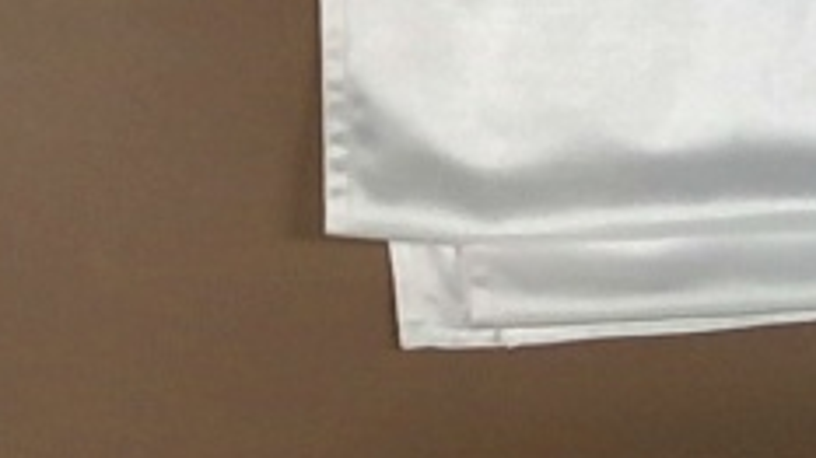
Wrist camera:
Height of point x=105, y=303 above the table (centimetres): 0.0
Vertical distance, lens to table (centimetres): 61.1
